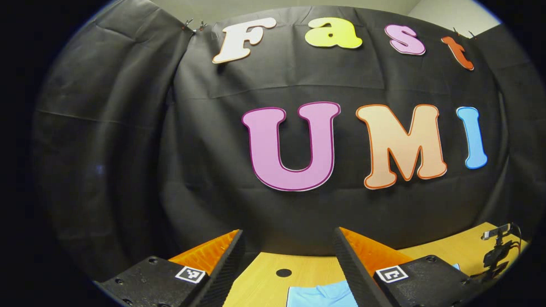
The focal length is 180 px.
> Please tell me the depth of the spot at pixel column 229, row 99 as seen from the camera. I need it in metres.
About 0.608 m
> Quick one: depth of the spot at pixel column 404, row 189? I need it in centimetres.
About 43.4 cm
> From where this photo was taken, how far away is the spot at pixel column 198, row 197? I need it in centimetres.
About 61.2 cm
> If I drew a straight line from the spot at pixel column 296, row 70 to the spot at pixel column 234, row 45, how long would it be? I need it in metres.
About 0.353 m
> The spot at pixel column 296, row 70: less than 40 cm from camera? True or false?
False
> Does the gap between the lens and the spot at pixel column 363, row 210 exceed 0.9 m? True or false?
False
